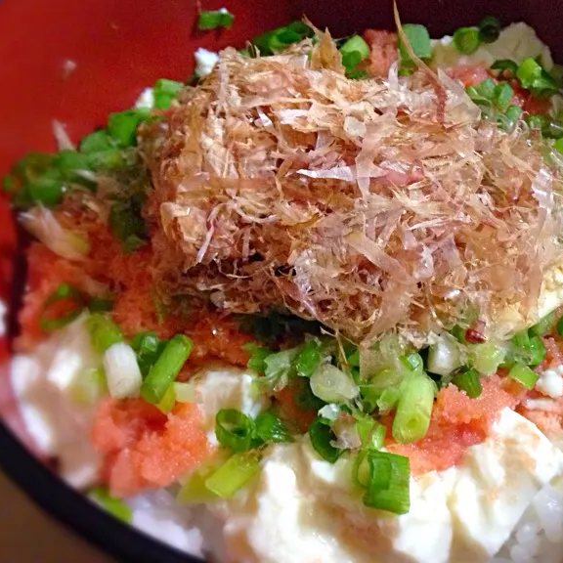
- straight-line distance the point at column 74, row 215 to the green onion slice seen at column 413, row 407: 6.2 cm
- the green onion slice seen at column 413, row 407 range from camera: 17.2 cm
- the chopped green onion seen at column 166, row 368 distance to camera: 17.3 cm
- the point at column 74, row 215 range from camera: 18.7 cm
